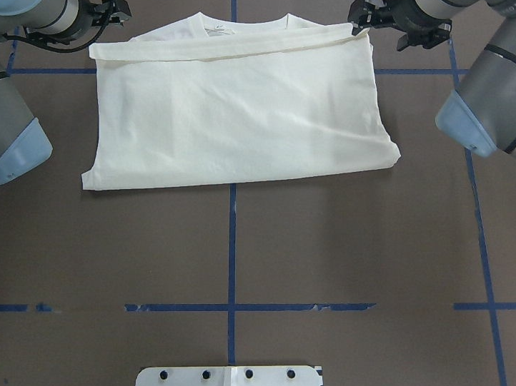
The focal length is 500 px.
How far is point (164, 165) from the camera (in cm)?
81.3
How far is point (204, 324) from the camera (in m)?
0.749
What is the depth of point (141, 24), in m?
0.933
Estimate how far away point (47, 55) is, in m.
0.901
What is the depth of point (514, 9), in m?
0.542
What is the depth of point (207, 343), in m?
0.738
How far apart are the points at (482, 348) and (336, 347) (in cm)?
21.6
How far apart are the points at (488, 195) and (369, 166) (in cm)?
20.0
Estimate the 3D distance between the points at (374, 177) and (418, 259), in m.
0.145
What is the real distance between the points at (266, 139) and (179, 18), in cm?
28.9
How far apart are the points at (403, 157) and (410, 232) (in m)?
0.127
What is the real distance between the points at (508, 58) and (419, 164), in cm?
32.9
